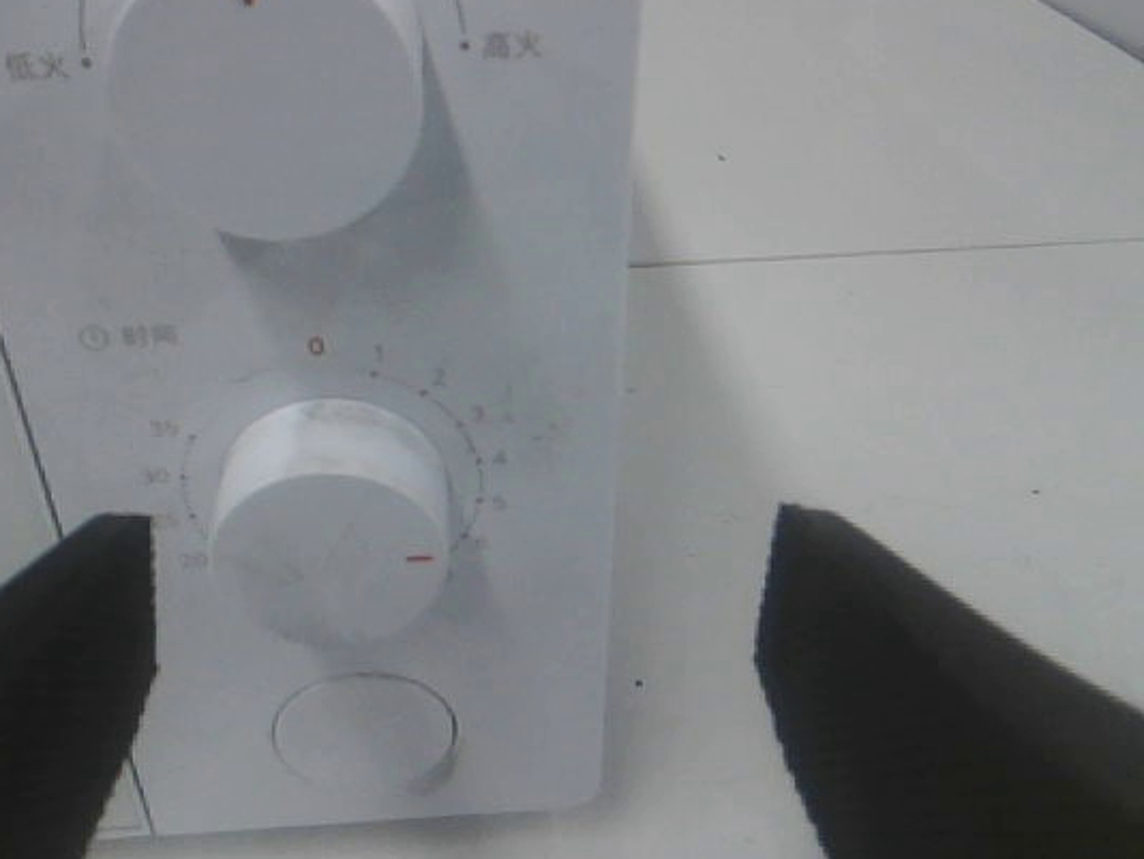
Q: gripper aperture needed for the timer knob at (333, 502), in centimetres? Tell me briefly.
A: roughly 3.4 cm
Q: Which is further into the scene, the timer knob at (333, 502) or the round button at (360, 735)? Tell me briefly.
A: Probably the round button.
